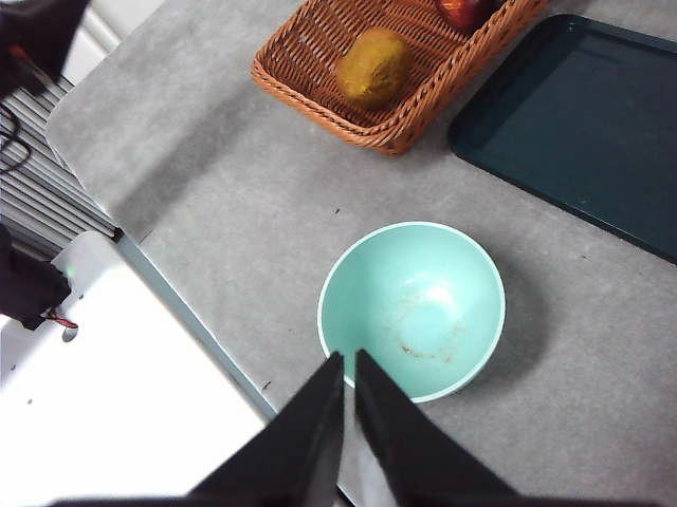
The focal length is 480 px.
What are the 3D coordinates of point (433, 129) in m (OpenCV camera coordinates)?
(0.076, -0.109, 0.422)

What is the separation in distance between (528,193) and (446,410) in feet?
0.57

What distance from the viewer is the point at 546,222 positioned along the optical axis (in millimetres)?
349

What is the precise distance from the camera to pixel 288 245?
422 mm

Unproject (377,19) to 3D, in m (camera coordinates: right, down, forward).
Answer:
(0.031, -0.242, 0.497)

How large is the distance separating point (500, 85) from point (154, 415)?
0.40m

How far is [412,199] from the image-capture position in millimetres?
399

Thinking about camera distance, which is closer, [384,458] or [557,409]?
[384,458]

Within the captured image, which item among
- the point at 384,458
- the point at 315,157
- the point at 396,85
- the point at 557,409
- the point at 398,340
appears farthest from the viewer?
the point at 315,157

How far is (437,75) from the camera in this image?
36.4cm

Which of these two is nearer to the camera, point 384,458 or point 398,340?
point 384,458

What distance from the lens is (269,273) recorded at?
0.42 meters

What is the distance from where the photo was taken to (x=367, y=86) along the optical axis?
0.41 meters

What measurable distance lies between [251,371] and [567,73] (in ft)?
1.16

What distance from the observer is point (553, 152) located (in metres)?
0.37

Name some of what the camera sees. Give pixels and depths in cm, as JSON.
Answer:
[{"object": "flat dark rectangular tray", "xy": [592, 117], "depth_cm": 36.8}]

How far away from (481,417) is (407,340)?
0.232ft

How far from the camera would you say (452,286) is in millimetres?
347
